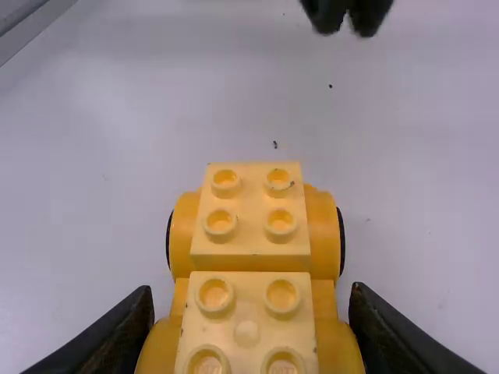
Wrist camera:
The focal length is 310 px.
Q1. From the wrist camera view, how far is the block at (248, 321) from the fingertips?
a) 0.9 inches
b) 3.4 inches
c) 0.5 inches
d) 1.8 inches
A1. a

